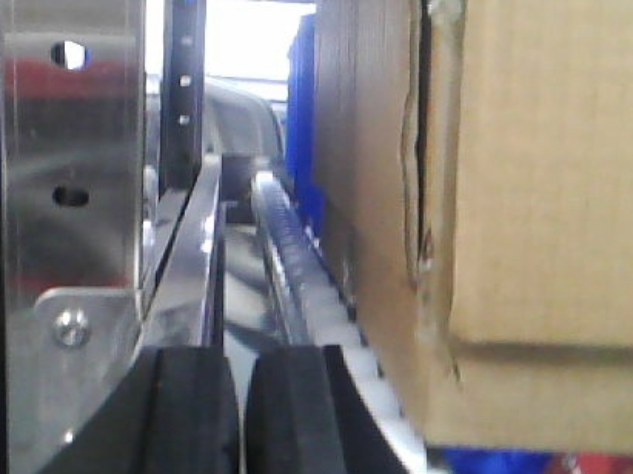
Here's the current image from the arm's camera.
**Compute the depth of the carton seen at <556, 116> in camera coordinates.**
roughly 0.223 metres

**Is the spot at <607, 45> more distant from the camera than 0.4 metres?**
nope

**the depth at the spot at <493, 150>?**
roughly 0.226 metres

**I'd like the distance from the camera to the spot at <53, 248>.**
roughly 0.255 metres

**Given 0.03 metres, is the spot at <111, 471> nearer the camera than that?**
nope

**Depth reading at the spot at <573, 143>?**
roughly 0.227 metres

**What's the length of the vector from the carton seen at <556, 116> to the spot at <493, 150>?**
roughly 0.019 metres

